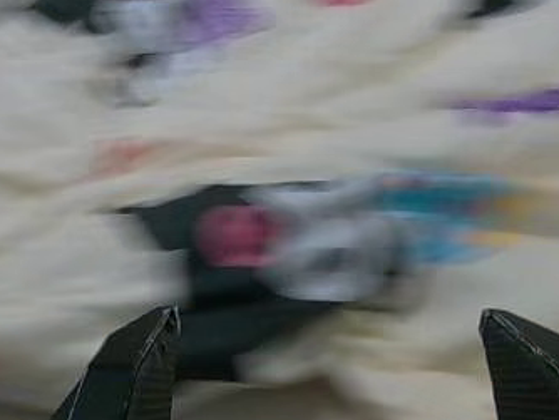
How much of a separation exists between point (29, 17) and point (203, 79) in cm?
19.4

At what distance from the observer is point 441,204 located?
45.5 centimetres

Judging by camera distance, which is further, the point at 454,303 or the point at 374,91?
the point at 374,91

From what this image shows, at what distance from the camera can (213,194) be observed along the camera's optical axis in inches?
16.95

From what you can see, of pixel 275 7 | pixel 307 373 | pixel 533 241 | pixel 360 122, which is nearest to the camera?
pixel 307 373

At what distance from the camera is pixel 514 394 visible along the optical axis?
101 mm

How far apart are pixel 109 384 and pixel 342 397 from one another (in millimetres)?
388

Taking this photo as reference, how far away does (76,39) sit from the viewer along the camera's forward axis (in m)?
0.630

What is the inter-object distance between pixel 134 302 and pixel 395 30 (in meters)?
0.383

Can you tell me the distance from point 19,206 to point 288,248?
21.3 centimetres

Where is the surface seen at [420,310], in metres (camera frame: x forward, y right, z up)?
(0.442, 0.091, -0.065)

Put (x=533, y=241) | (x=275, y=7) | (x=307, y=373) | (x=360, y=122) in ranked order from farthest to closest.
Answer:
(x=275, y=7), (x=360, y=122), (x=533, y=241), (x=307, y=373)

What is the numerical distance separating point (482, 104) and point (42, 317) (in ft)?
1.282

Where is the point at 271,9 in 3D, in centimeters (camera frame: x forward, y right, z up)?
(65.7, -0.7, 18.7)

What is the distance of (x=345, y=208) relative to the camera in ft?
1.398

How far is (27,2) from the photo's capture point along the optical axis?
2.230 feet

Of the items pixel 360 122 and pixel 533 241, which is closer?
pixel 533 241

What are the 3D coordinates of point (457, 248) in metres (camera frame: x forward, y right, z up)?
(0.456, 0.118, -0.026)

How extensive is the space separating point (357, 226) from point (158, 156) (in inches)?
7.51

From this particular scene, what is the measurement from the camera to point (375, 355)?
1.415 ft

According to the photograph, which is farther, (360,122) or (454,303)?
(360,122)

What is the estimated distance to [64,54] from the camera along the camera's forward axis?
61.5cm

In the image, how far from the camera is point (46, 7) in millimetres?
663
